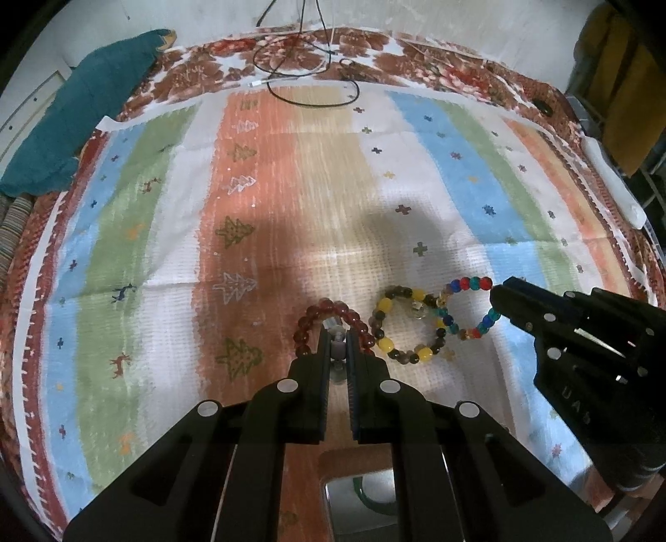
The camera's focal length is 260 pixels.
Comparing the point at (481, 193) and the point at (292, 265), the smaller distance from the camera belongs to the point at (292, 265).
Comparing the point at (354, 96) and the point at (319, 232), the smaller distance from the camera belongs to the point at (319, 232).
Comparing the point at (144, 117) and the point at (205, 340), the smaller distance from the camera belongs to the point at (205, 340).
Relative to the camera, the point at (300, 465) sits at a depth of 16.6 cm.
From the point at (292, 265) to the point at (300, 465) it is 18.4 cm.
